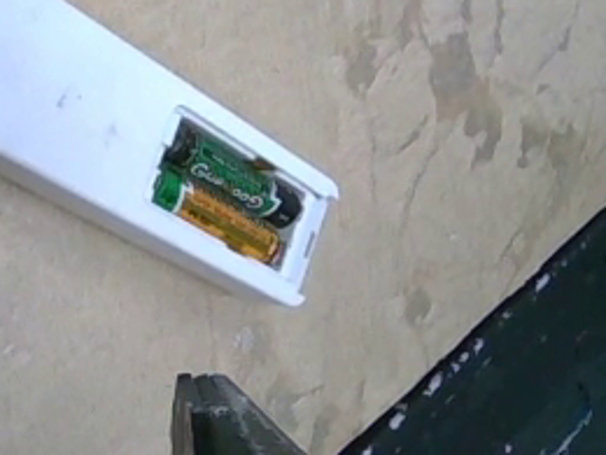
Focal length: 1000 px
Relative to the camera, the point at (353, 52) sits at a depth of 11.8 inches.
The offset in depth of the point at (31, 250) relative to the point at (19, 40) is 1.2 inches.
The depth at the point at (159, 5) is 9.6 inches.
